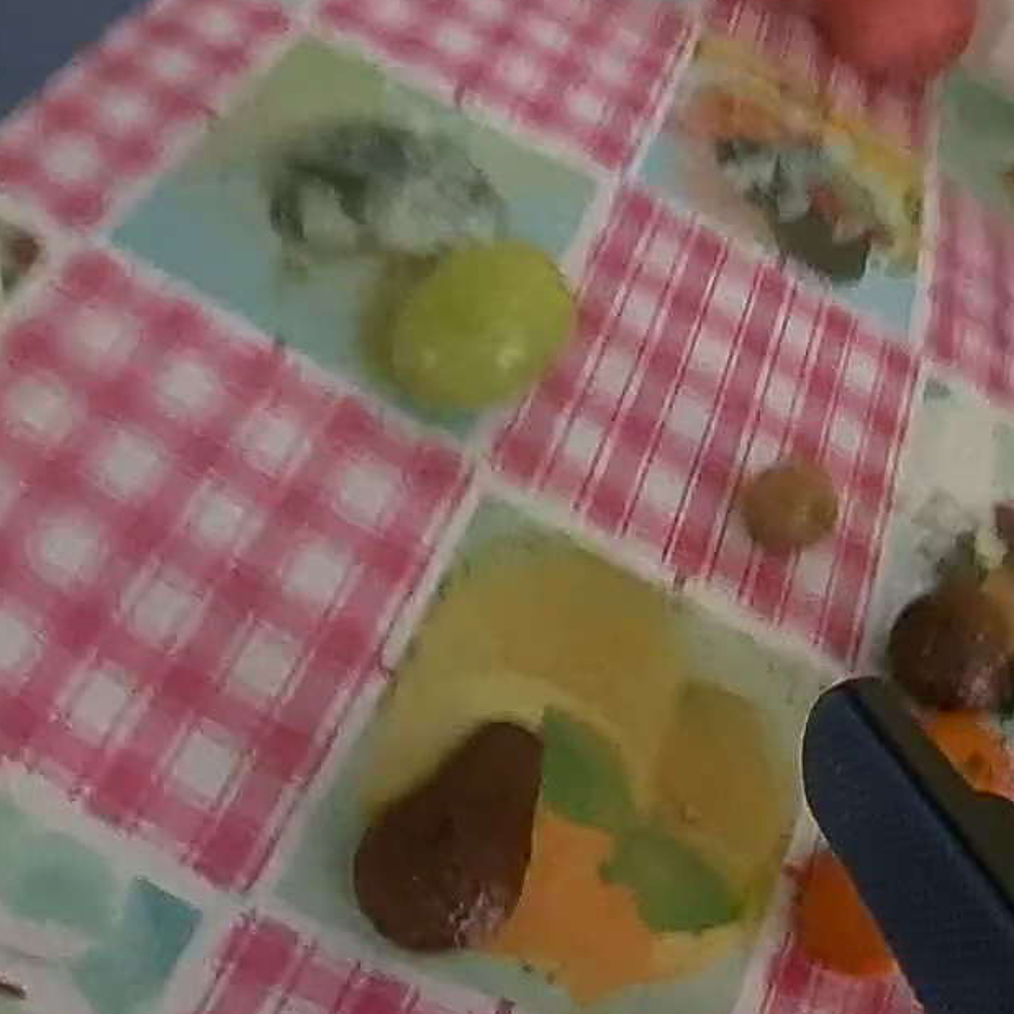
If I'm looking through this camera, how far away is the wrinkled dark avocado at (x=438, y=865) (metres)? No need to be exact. about 0.17 metres
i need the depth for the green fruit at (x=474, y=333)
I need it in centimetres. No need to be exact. about 24 centimetres
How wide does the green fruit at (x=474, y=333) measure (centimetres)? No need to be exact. about 5 centimetres
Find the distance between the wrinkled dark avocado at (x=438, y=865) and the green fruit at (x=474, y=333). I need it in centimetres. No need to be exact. about 12 centimetres
